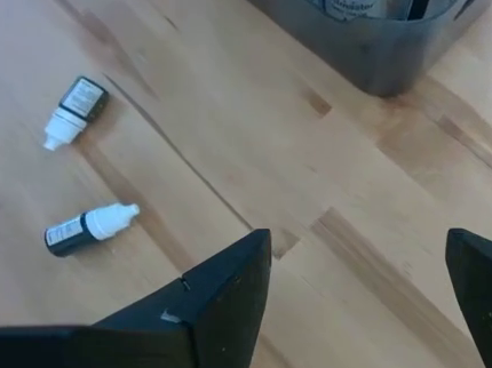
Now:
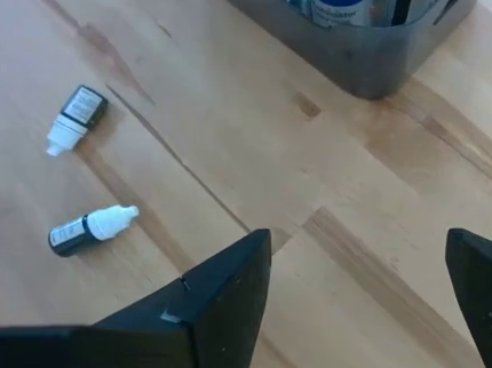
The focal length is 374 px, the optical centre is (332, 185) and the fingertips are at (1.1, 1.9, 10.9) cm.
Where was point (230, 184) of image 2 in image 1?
[235, 181]
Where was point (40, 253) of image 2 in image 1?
[36, 253]
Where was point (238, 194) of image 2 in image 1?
[243, 193]
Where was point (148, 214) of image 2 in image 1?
[149, 213]
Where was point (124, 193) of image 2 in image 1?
[124, 190]
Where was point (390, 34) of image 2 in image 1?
[410, 29]
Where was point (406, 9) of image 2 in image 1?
[426, 2]
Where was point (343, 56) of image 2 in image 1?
[358, 50]
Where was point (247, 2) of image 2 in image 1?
out of view
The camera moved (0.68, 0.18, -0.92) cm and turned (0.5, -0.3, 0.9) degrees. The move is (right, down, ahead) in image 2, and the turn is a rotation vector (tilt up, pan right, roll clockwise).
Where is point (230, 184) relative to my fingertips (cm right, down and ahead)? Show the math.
Same point in image 1: (235, 181)
Lens distortion: small
Corrected for the turn = (235, 181) rotated by (-0.5, 0.3, -0.9) degrees = (237, 186)
Disparity in x = 237 - 230 = 7 px, too small to triangulate
Estimated depth ~ 23.1 cm
Right of the camera = (x - centre x) * depth / focal length = (230 - 332) * 23.1 / 374 = -6.3 cm
Down from the camera = (y - centre y) * depth / focal length = (184 - 185) * 23.1 / 374 = -0.1 cm
Offset = (right, down, depth) - fingertips = (-6.3, -0.1, 23.1) - (1.1, 1.9, 10.9) = (-7.4, -2.0, 12.2) cm
Is that point where the fingertips would close? no
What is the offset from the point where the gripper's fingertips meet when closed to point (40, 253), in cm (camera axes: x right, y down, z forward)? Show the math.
Same point in image 1: (36, 253)
Lens distortion: small
Corrected for the turn = (36, 253) rotated by (-0.5, 0.3, -0.9) degrees = (40, 261)
Disparity in y = 261 - 253 = 8 px, too small to triangulate
Estimated depth ~ 22.6 cm
Right of the camera ~ -17.9 cm
Down from the camera ~ 4.2 cm
Offset = (right, down, depth) - fingertips = (-17.9, 4.2, 22.6) - (1.1, 1.9, 10.9) = (-19.0, 2.3, 11.7) cm
Is that point where the fingertips would close? no
